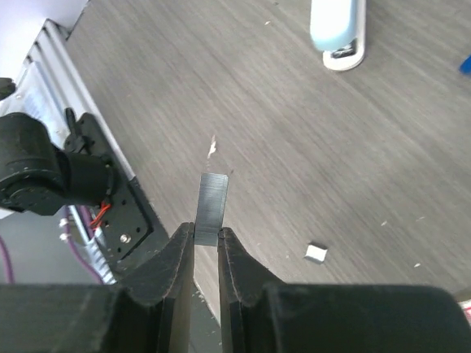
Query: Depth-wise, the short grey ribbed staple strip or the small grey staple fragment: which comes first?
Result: short grey ribbed staple strip
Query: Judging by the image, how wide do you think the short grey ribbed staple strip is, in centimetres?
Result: 1.3
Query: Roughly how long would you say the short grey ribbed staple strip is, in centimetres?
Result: 3.3
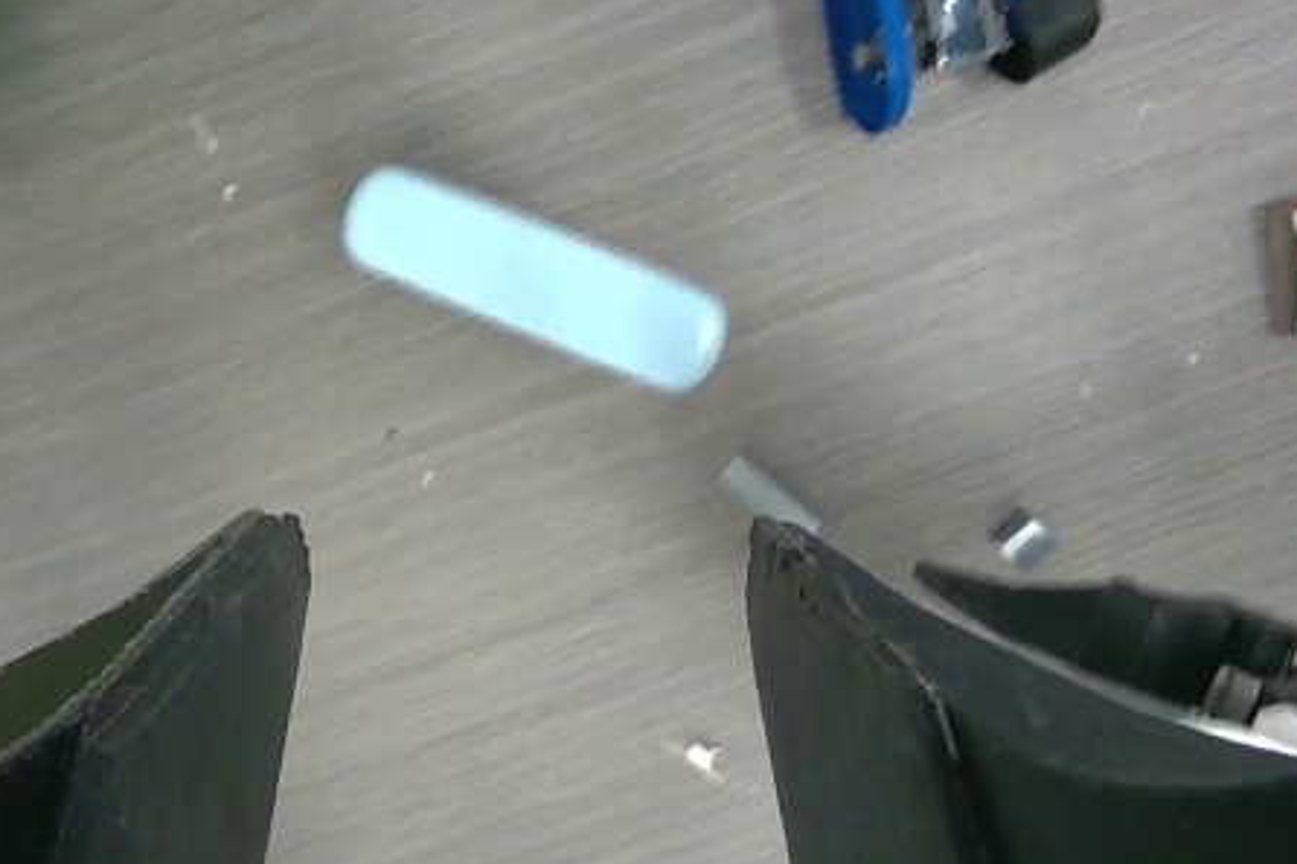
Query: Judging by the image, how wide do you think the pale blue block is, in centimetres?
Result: 3.0
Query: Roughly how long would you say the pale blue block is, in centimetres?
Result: 10.4
